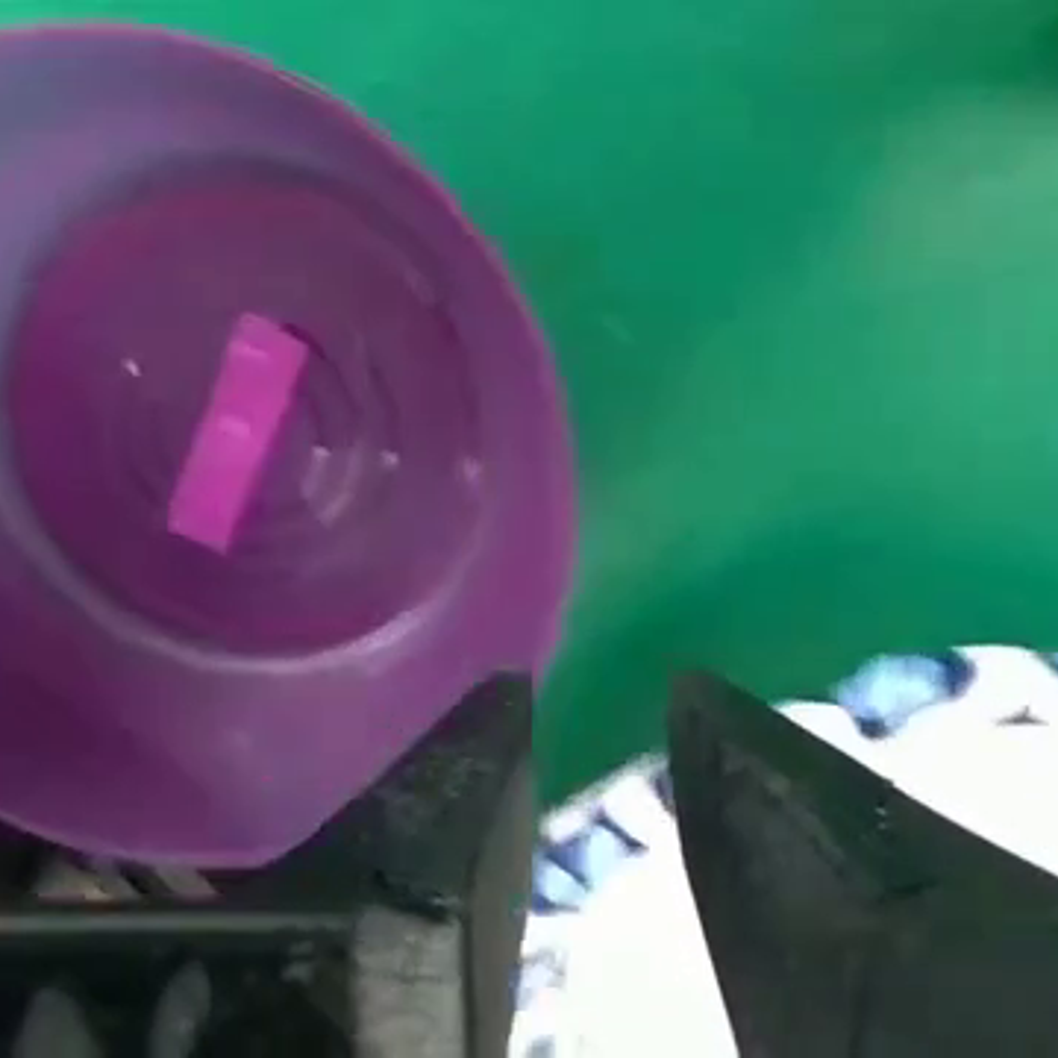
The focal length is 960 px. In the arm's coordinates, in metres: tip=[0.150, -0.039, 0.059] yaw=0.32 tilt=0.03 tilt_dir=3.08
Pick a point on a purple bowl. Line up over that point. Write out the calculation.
Purple bowl: at (145, 456)
Spot straight below the gripper: (583, 520)
Gap right in the picture ≈ -0.077 m
Gap up in the picture ≈ 0.013 m
Picture right, in the arm's axes = (cos(yaw), sin(yaw)) = (cos(0.32), sin(0.32)) = (0.949, 0.315)
Picture up, in the arm's axes = (-sin(yaw), cos(yaw)) = (-0.315, 0.949)
Move = gap right · picture right + gap up · picture up = -0.077 · (0.949, 0.315) + 0.013 · (-0.315, 0.949) = (-0.077, -0.012) m
Target = tip + move = (0.150, -0.039) + (-0.077, -0.012) = (0.073, -0.051) m
Length of the move = √((-0.077)² + (-0.012)²) = 0.078 m
Lined up before the move (within 0.02 m)? 0.078 ≥ 0.02, so no
